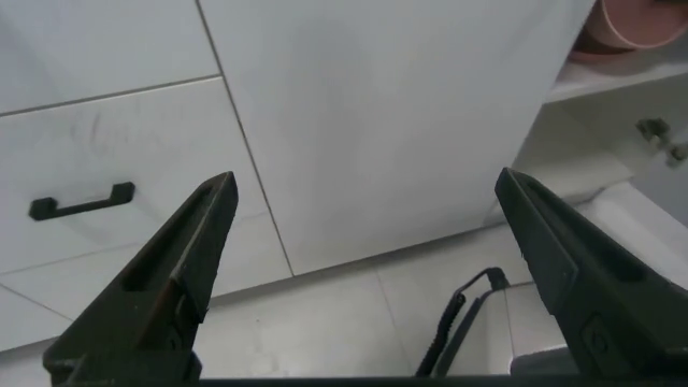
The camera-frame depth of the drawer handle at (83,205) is 36.4 centimeters.
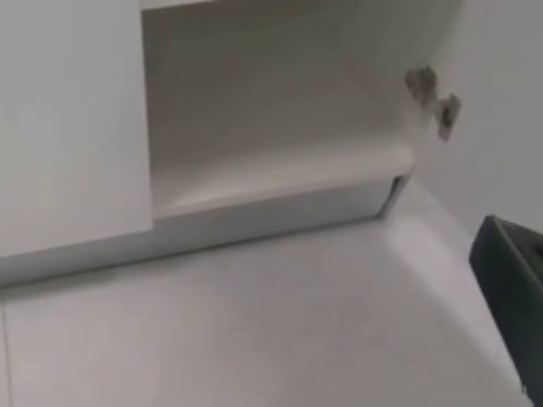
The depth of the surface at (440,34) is 88.0 centimeters.
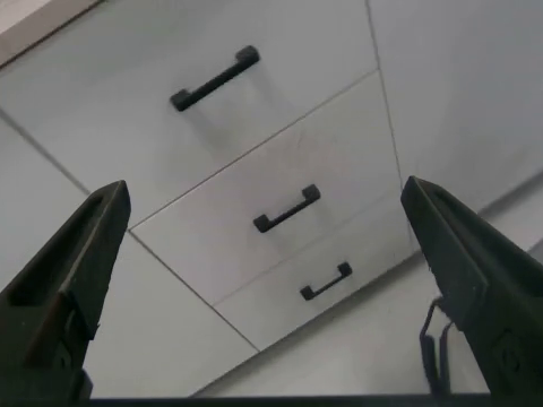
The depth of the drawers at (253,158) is 45.9 centimeters.
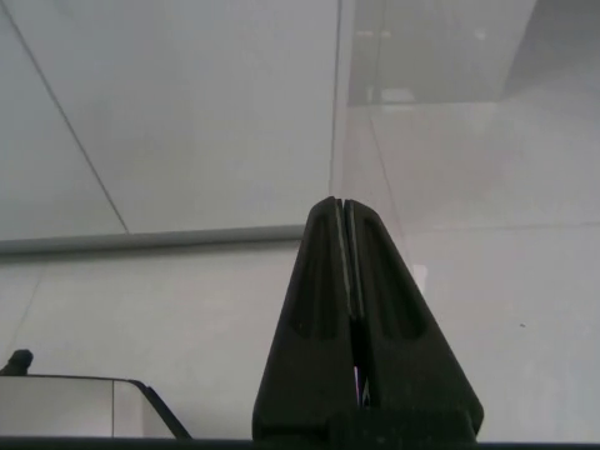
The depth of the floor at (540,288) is 79.7 centimeters.
